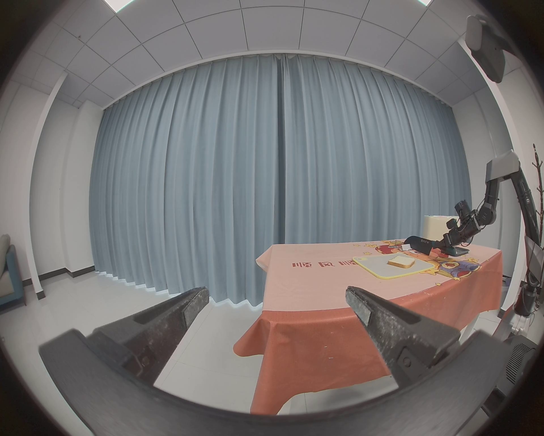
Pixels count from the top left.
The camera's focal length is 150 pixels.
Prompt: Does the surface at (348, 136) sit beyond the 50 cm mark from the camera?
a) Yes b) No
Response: a) Yes

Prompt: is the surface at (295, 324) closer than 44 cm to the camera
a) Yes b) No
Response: a) Yes

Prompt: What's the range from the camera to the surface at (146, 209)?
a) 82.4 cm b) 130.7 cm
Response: b) 130.7 cm

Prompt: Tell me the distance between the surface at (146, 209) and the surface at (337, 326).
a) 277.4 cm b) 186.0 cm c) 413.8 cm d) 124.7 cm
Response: b) 186.0 cm

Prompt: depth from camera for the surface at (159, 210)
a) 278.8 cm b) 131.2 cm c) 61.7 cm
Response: b) 131.2 cm

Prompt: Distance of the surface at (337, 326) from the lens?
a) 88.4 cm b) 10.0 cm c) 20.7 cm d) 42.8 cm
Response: c) 20.7 cm

